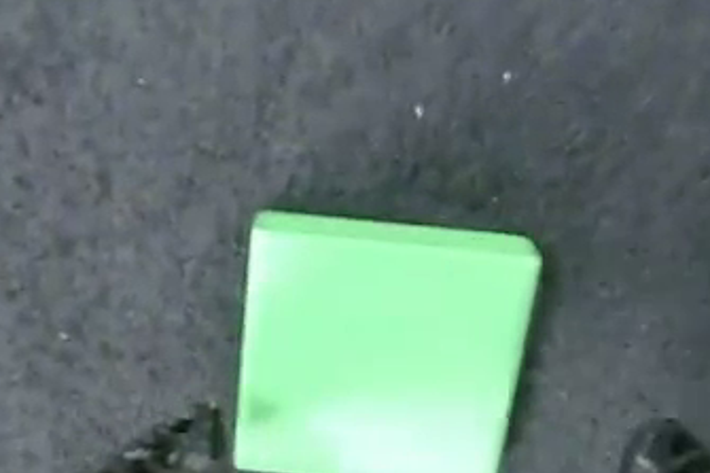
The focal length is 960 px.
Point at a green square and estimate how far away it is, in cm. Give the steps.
Pixel: (382, 327)
Opposite edges: (245, 339), (521, 367)
Span in the image = sqrt((521 - 245)^2 + (367 - 339)^2) = 277 px
True span: about 3.7 cm
Distance = focal length * true span / span in the image = 960 * 3.7 / 277 = 12.8 cm
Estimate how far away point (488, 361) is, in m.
0.127
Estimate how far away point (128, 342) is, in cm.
13.7
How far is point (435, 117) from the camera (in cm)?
12.2
